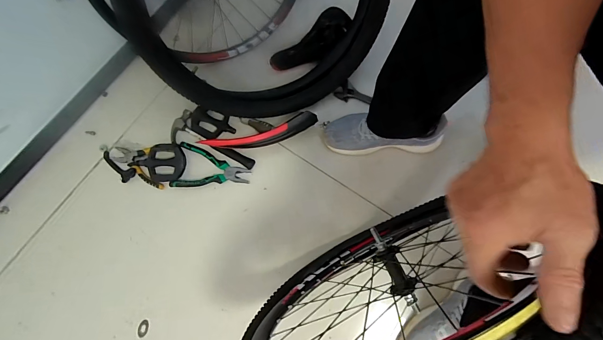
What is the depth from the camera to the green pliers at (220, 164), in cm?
73.7
